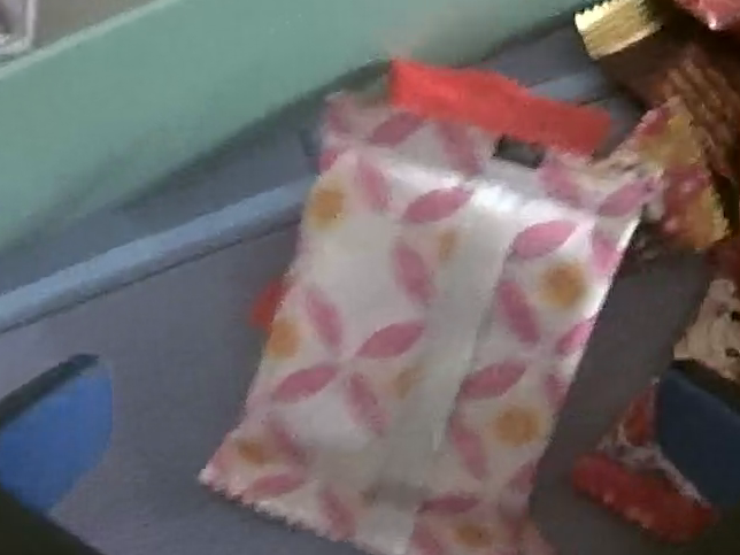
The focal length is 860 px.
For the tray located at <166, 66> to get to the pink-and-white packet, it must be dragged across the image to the right.
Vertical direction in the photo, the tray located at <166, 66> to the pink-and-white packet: down.
